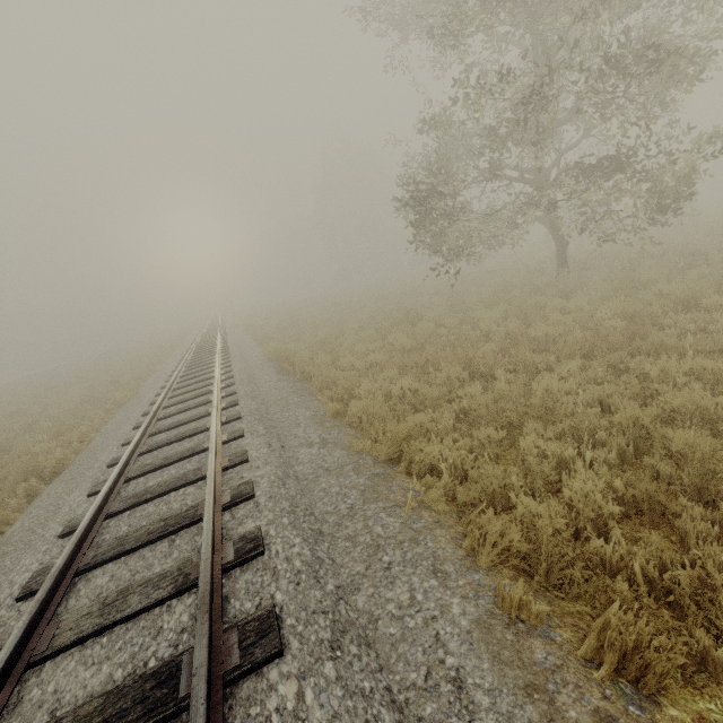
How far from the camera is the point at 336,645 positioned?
2508 millimetres

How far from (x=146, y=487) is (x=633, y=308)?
10148 mm

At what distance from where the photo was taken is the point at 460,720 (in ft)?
6.65

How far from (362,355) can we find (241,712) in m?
9.31

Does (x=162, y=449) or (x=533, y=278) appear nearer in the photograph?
(x=162, y=449)

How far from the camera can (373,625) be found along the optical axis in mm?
2686

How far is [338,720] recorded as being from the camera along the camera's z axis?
2.06m

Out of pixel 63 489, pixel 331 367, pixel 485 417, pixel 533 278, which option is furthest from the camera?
pixel 533 278

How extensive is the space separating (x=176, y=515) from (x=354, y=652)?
297cm

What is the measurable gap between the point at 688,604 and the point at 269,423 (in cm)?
615

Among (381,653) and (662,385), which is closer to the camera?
(381,653)

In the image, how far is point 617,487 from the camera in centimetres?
361

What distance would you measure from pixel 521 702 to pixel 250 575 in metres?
2.27

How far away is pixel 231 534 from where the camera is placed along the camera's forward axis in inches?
153

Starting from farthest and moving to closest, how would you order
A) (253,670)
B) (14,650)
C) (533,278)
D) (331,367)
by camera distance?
(533,278)
(331,367)
(14,650)
(253,670)

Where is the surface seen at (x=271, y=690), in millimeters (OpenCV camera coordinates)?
(-570, 2089, 2293)

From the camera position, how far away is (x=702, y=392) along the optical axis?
4.71 meters

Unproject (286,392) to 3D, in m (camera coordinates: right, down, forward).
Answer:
(-1.88, 0.78, 9.02)

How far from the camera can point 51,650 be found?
2.97 m

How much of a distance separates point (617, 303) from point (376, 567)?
8.21 m

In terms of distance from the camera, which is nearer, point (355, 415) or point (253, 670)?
point (253, 670)

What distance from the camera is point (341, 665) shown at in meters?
2.37

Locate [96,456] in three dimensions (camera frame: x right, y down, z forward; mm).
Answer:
(-5863, 2112, 8000)
